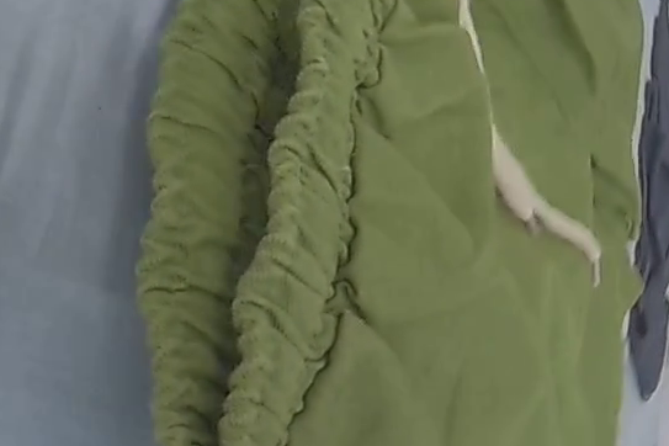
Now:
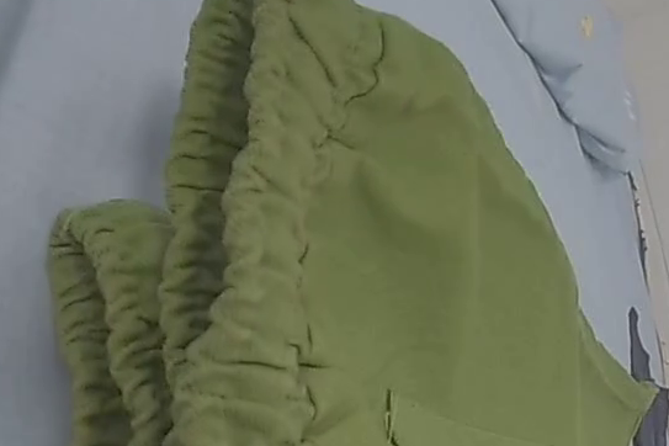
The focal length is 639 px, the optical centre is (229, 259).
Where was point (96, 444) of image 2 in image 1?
out of view
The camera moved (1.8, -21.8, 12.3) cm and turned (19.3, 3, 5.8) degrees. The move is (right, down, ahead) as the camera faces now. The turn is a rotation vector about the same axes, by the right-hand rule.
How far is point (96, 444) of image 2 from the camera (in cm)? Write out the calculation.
Same point in image 1: out of view, so can't triangulate
Depth ≈ 9.7 cm
